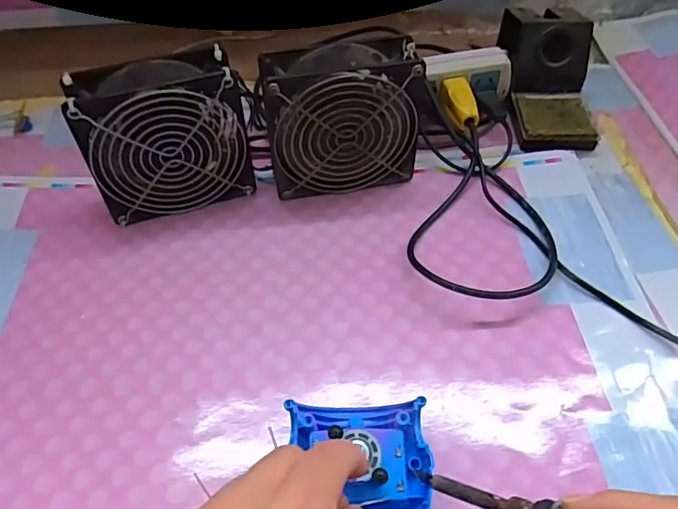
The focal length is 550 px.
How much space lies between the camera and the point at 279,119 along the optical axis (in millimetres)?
410

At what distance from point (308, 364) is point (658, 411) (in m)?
0.226

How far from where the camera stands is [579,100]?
1.731 ft

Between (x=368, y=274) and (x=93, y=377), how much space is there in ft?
0.674

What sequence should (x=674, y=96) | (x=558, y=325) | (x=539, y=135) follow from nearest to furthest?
1. (x=558, y=325)
2. (x=539, y=135)
3. (x=674, y=96)

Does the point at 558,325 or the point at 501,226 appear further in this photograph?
the point at 501,226

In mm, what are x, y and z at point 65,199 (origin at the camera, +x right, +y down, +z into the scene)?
(-237, -48, 475)

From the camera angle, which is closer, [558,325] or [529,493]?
[529,493]

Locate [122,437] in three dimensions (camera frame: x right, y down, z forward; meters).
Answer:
(-0.135, 0.114, 0.342)

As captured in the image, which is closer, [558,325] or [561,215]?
[558,325]

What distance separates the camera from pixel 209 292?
416 mm

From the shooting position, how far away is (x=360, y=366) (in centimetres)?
37.1

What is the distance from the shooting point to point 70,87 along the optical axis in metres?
0.388

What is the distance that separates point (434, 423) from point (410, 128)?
0.228 m

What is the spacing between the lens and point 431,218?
45.6 cm

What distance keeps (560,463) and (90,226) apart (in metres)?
0.391

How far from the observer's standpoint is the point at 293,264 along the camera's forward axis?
428 mm

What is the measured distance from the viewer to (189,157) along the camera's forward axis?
42.6cm

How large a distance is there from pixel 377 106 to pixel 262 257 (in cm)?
14.7

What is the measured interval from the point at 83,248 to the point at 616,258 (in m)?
0.421

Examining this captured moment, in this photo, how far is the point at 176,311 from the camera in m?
0.404

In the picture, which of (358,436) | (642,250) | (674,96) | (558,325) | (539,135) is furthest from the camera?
(674,96)

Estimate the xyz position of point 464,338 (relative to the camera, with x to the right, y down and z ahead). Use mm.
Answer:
(88, 59, 386)
